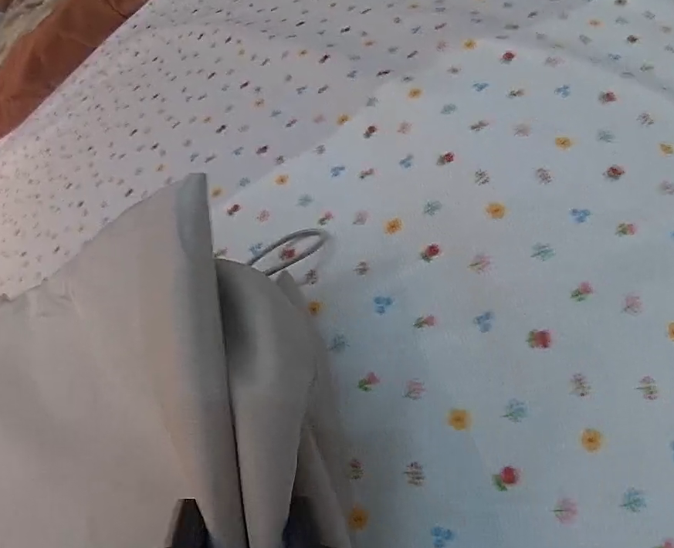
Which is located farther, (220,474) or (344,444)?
(344,444)

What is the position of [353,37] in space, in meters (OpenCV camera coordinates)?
(0.018, -0.156, 0.285)

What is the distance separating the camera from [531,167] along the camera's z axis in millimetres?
185

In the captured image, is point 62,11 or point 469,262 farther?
point 62,11

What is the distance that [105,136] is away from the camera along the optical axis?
0.407 m

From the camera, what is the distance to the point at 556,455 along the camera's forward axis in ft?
0.436

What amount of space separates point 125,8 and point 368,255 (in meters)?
0.572

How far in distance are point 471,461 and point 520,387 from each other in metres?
0.030

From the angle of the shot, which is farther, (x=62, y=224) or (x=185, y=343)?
(x=62, y=224)

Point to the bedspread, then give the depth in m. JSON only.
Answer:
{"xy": [580, 324], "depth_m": 0.148}

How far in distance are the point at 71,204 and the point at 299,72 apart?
23.4 cm

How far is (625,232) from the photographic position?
153 millimetres

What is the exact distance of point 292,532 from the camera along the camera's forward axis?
0.088 m

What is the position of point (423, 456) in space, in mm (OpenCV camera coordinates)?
(30, 58, 146)

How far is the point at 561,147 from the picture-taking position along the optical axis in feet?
0.601

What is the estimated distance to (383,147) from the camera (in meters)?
0.223

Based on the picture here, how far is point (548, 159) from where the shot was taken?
0.183m

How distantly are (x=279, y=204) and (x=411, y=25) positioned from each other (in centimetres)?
15.1
